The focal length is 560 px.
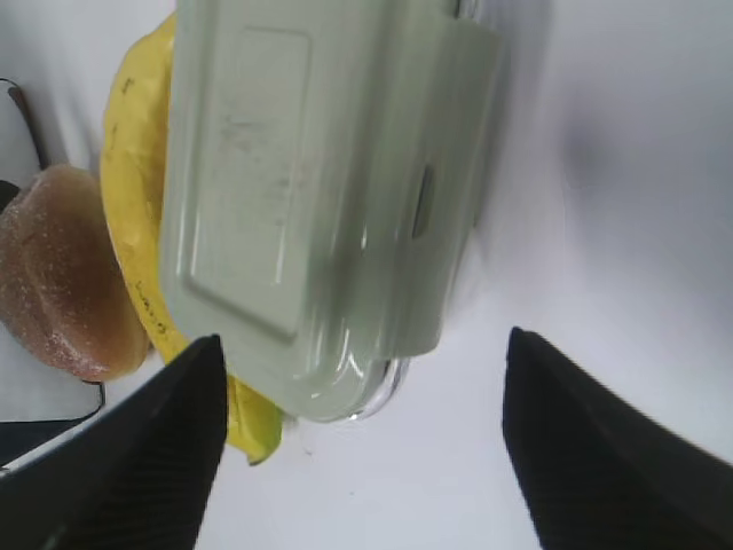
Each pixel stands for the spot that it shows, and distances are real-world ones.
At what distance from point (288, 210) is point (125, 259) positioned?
129 mm

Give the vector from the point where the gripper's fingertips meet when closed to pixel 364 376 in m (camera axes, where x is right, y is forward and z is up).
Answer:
(0.000, 0.030, -0.007)

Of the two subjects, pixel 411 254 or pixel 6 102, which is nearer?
pixel 411 254

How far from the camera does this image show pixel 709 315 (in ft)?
0.483

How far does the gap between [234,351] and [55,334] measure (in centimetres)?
14.7

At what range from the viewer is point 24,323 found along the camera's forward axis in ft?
0.909

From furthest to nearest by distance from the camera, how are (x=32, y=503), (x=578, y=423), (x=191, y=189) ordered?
1. (x=191, y=189)
2. (x=578, y=423)
3. (x=32, y=503)

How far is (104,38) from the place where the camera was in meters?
0.310

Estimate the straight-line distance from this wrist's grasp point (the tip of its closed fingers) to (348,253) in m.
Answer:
0.036

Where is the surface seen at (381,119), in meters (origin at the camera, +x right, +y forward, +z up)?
(0.003, 0.137, 0.033)

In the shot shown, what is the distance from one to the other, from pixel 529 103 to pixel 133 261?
178 millimetres

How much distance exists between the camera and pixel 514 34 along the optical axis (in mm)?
171

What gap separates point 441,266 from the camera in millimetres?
155

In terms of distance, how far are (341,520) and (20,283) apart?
188mm

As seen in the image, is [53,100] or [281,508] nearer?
[281,508]

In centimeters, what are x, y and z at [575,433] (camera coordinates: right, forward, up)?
(3.1, 8.6, -2.7)

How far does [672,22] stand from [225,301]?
5.83 inches

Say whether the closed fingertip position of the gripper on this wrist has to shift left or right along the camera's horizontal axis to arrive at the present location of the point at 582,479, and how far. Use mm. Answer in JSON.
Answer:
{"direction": "right", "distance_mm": 32}

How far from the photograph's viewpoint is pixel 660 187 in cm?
15.1

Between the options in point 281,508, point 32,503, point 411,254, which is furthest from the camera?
point 281,508

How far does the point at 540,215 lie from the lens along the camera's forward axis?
17.2cm

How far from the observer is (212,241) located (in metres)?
0.179

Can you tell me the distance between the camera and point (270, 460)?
10.56 inches

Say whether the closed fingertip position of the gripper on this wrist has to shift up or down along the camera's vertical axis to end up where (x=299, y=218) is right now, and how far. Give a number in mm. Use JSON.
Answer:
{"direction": "up", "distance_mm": 35}

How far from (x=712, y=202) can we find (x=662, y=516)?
108 millimetres

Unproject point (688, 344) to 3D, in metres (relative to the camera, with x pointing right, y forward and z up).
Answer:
(0.085, 0.151, -0.024)

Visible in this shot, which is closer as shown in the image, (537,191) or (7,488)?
(7,488)
